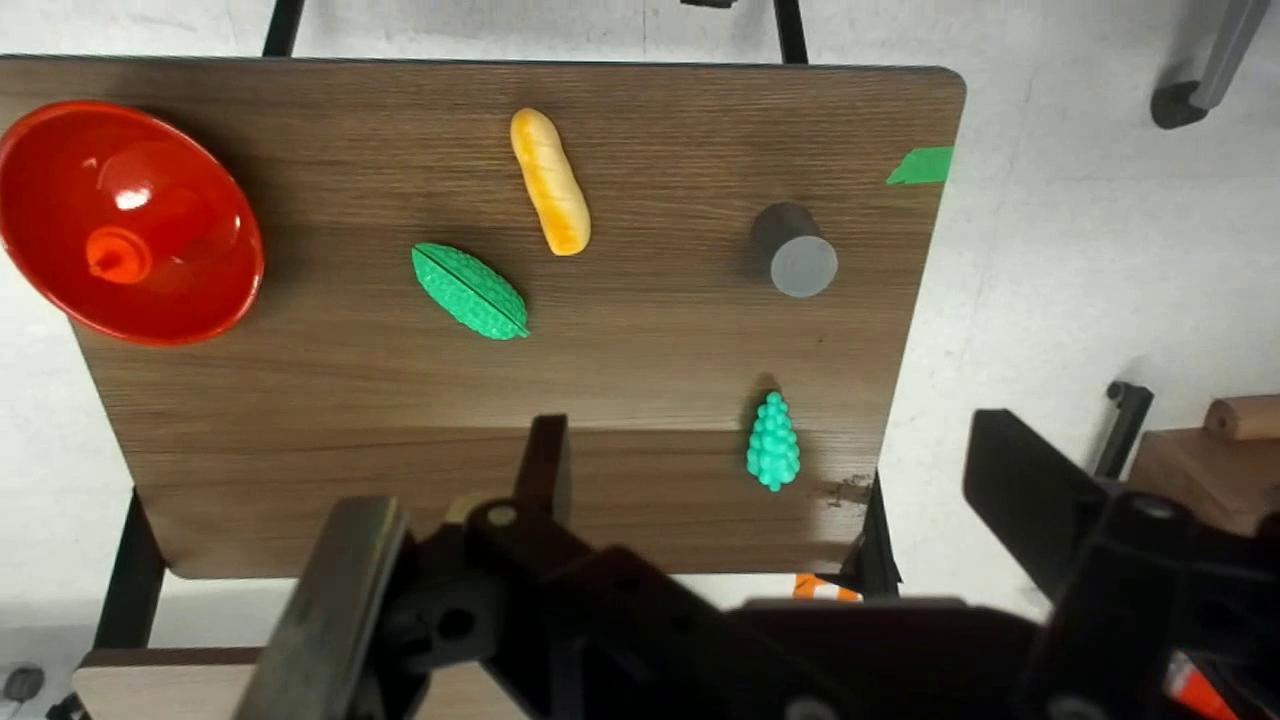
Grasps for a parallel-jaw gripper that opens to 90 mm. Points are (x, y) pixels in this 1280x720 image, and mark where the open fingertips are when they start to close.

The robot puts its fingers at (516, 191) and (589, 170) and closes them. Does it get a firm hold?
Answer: Yes

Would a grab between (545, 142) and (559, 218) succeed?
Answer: No

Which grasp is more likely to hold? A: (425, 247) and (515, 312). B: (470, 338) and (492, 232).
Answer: B

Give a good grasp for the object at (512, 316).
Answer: [[444, 320], [499, 239]]

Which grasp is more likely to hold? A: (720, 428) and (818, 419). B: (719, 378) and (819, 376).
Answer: A

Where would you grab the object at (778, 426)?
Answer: [[734, 433], [803, 429]]

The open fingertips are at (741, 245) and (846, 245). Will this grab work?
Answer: Yes

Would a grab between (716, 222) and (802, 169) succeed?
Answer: No

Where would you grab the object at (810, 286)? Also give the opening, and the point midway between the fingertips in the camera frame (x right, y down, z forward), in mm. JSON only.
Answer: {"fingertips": [[752, 275], [834, 223]], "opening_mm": 64, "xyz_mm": [101, -78, 500]}

